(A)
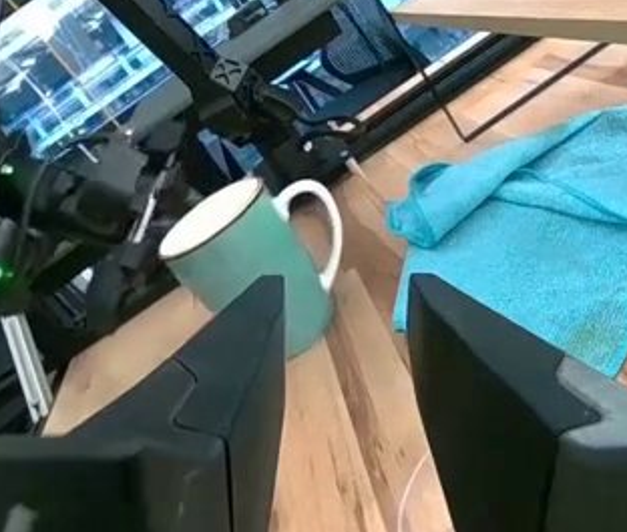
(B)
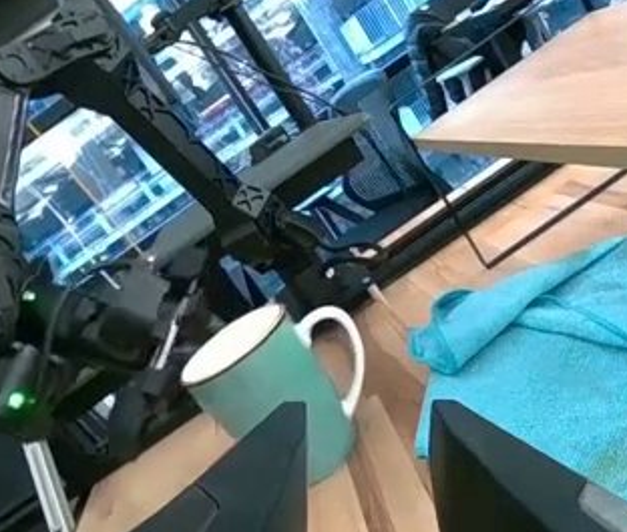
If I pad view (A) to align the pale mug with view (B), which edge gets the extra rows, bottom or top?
top

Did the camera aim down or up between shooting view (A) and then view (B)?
up

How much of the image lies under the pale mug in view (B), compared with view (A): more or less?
less

